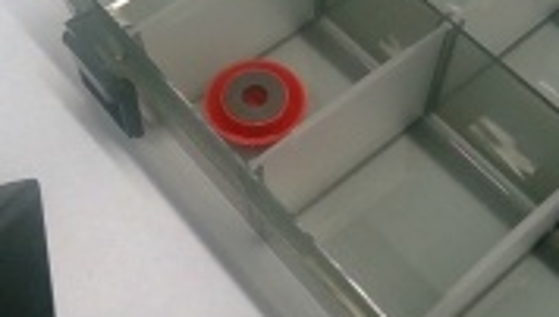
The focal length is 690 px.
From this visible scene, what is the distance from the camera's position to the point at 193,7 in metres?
0.175

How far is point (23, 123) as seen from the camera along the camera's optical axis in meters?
0.206

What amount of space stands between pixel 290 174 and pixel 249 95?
42 millimetres

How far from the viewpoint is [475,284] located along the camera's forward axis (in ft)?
0.479

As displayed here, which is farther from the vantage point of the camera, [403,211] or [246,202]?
[403,211]

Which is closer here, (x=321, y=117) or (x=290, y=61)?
(x=321, y=117)

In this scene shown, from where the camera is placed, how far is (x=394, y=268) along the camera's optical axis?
180mm

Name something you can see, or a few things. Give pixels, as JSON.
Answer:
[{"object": "smoky clear organizer box", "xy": [504, 214]}]

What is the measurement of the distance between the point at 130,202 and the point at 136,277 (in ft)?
0.074

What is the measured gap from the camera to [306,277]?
0.525 feet

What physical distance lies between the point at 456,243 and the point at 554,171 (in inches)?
1.24

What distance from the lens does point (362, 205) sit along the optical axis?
188 millimetres

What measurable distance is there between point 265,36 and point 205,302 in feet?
0.266

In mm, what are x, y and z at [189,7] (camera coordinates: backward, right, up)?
(-174, -22, 38)

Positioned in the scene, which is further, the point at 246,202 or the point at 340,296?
the point at 246,202

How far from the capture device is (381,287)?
17.7 centimetres

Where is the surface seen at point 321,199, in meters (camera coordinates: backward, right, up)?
(-0.189, 0.012, -0.011)

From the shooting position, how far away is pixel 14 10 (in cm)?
22.7
